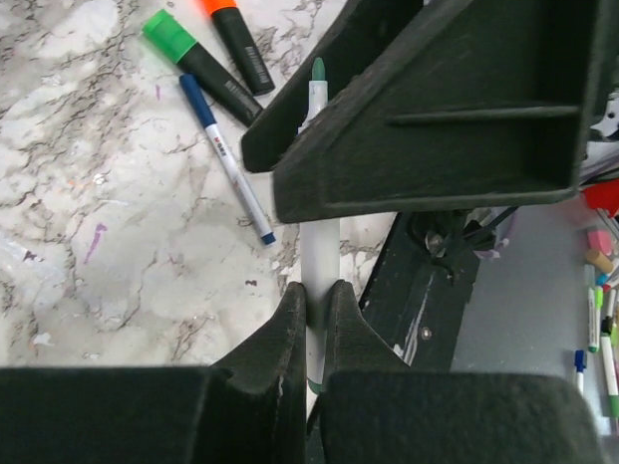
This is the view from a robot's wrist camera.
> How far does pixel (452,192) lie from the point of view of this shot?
Roughly 4.5 inches
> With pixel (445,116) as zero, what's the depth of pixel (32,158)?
Roughly 6.3 inches
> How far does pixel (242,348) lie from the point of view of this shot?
Roughly 3.6 inches
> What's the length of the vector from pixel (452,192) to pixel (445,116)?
Roughly 0.8 inches
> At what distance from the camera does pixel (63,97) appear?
Roughly 11.3 inches
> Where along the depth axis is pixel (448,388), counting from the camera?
Roughly 1.3 inches
